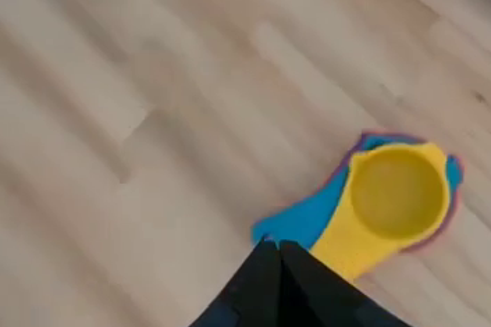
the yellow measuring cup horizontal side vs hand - right
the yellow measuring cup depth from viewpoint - 0.304 metres
